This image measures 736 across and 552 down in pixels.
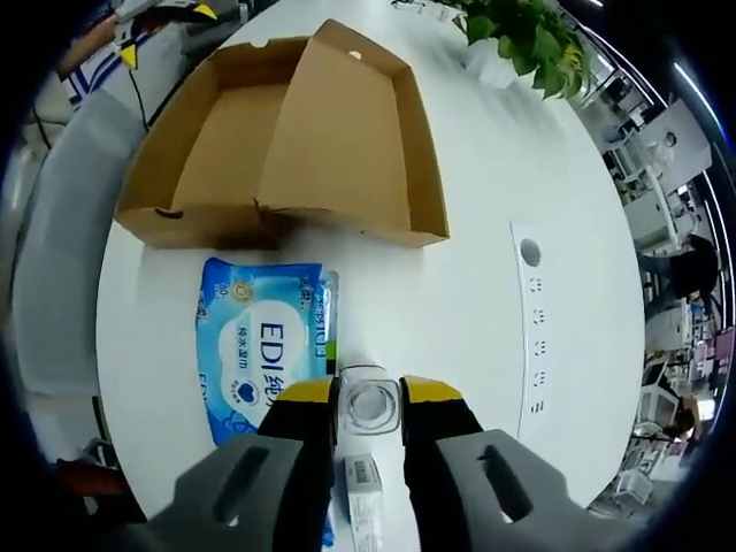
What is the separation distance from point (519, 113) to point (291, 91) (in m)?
0.491

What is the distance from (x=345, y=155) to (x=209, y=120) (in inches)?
9.70

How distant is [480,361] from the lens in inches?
9.02

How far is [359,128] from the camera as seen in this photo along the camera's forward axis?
22.3cm

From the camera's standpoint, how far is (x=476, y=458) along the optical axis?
0.150 feet

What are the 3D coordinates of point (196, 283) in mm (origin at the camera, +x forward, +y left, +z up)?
(202, 176, -12)

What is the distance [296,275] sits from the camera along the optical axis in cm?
18.1

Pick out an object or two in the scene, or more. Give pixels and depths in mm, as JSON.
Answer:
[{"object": "brown cardboard shoe box", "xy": [277, 144], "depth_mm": 156}, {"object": "white table", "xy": [483, 299], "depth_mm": 247}, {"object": "small white bottle", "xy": [369, 405], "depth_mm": 93}]

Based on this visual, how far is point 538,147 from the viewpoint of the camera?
0.351 meters

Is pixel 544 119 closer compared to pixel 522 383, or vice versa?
pixel 522 383

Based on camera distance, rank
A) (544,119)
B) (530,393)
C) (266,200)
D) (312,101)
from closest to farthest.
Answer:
(266,200)
(312,101)
(530,393)
(544,119)

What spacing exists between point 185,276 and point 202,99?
0.829ft

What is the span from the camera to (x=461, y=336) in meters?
0.233

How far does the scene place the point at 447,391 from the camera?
0.288 feet

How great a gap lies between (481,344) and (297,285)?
19.7 centimetres

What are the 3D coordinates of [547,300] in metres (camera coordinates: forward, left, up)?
(0.264, -0.244, -0.040)

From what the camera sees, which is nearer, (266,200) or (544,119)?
(266,200)

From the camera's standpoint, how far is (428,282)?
0.789ft
